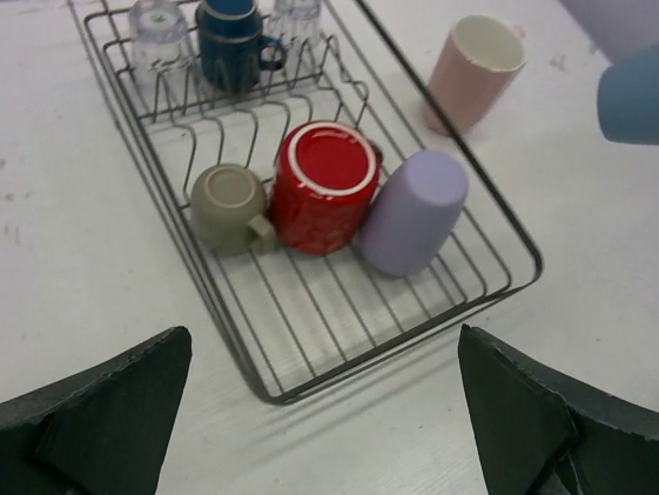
When shrinking the frame from the left edge only, which survives the crop longest, the lavender tumbler or the light blue cup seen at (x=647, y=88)?
Answer: the light blue cup
After flipping this image so top swaps with bottom, is the light blue cup on the left or right?
Answer: right
Suppose two copies of the pink mug seen at (x=475, y=69) slid sideways at the same speed in opposite directions. Which way, right or left, is the one that exits the photo last going?
Answer: left
In top-left-origin pixel coordinates, would checking whether the y of the pink mug seen at (x=475, y=69) is below the y of the red mug seen at (x=327, y=182) numerically return true?
Answer: yes
Would a gripper entering from the right border of the photo reach the pink mug seen at (x=475, y=69) sooner than one entering from the left border?
Answer: yes
After exchanging the positions of the light blue cup and the pink mug seen at (x=475, y=69), would the camera see the pink mug seen at (x=475, y=69) as the more distant of the two?
Answer: no
